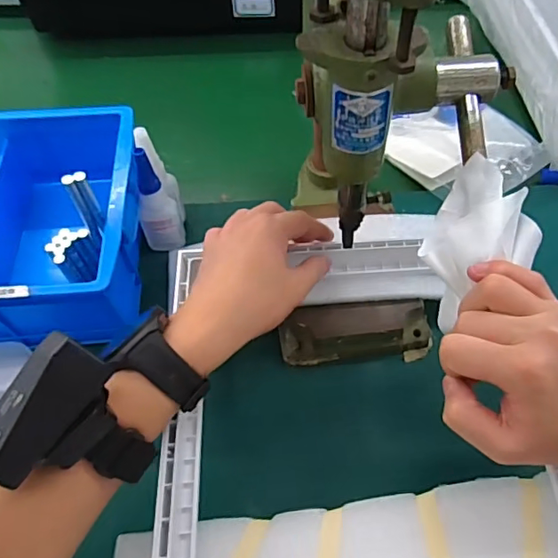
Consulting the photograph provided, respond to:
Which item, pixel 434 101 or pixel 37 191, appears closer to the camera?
pixel 434 101

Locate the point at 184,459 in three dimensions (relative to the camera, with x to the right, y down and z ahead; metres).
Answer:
(-0.059, 0.121, 0.352)

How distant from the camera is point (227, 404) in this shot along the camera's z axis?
0.416 m

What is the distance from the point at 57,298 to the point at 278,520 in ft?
0.719

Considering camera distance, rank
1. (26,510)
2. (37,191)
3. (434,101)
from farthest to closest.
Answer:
(37,191), (434,101), (26,510)

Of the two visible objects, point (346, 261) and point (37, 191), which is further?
point (37, 191)

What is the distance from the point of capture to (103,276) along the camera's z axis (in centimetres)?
38.9

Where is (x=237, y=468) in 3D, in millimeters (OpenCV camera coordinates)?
(-27, 141, 386)

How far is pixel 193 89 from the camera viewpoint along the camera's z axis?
73.8 centimetres

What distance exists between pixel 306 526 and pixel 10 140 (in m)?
0.419

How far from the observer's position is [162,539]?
308mm

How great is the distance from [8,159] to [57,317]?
17.3cm

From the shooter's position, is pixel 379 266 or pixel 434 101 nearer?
pixel 434 101

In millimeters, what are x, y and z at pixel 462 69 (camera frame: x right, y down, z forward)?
(115, -128, 311)

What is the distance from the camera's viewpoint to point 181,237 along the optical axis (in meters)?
0.496

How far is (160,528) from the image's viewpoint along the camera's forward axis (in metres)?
0.311

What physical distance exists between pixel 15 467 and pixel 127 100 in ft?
1.978

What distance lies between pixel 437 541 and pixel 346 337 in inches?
6.31

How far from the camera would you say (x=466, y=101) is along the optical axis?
12.61 inches

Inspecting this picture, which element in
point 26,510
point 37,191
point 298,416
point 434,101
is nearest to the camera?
point 26,510

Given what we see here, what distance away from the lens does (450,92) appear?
316 mm

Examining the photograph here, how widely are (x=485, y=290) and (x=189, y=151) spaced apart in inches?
17.08

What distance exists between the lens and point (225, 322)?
12.84 inches
